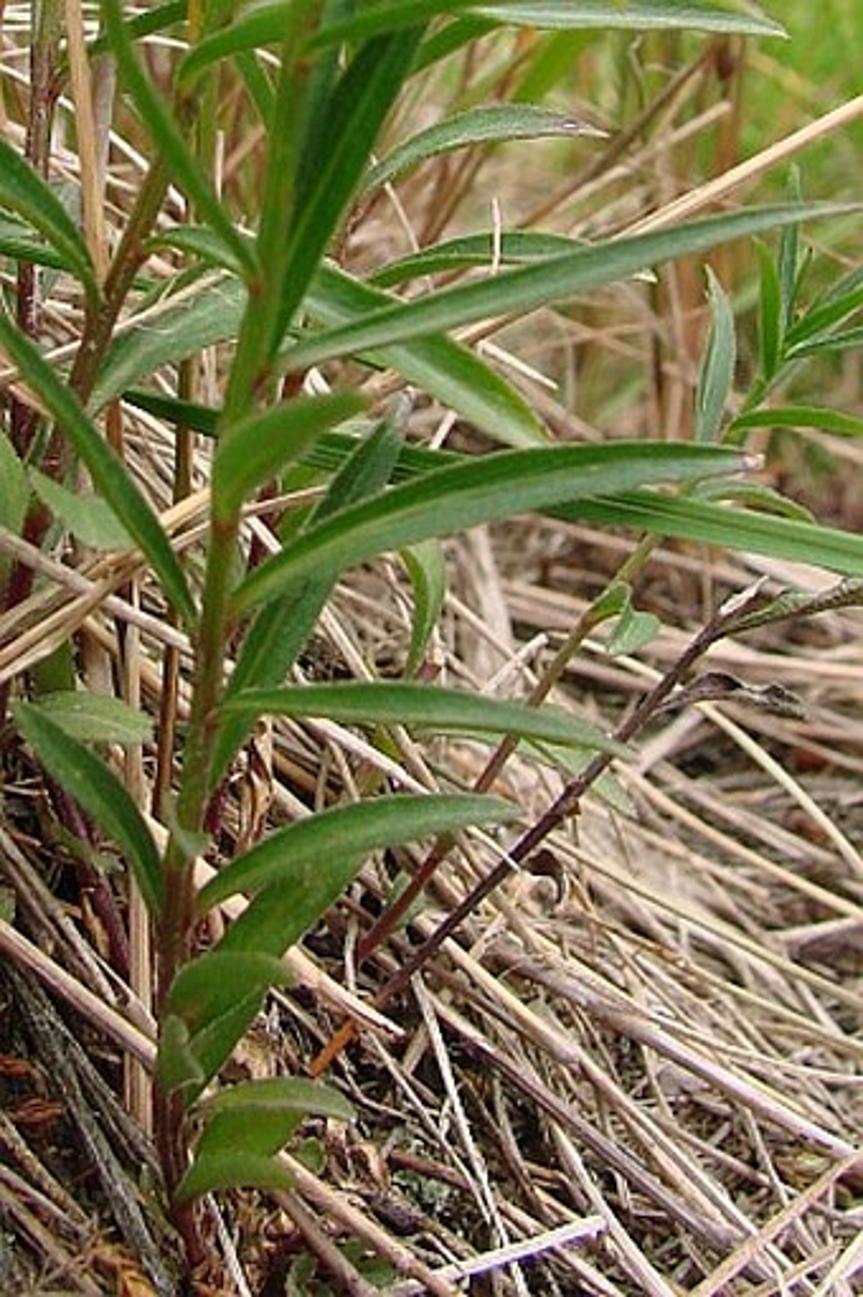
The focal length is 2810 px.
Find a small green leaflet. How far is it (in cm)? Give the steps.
Position in the image: (475, 503)
Edge pixels: (242, 585), (744, 458)
Apparent size = √((744 − 242)² + (585 − 458)²) = 518 px
Physical size ≈ 6.1 cm
Depth = focal length × physical size ÷ apparent size = 2810 × 6.1 ÷ 518 = 33.1 cm
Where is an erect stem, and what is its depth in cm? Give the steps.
Position in the image: (554, 813)
Edge pixels: (310, 1072), (757, 590)
Apparent size = √((757 − 310)² + (1072 − 590)²) = 657 px
Physical size ≈ 10.3 cm
Depth = focal length × physical size ÷ apparent size = 2810 × 10.3 ÷ 657 = 44.1 cm
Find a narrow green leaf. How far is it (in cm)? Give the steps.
Position in the image: (544, 280)
Edge pixels: (285, 356), (854, 209)
Apparent size = √((854 − 285)² + (356 − 209)²) = 588 px
Physical size ≈ 6.9 cm
Depth = focal length × physical size ÷ apparent size = 2810 × 6.9 ÷ 588 = 33.0 cm
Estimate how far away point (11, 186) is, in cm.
35.3
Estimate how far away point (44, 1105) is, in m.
0.395
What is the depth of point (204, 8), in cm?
38.8
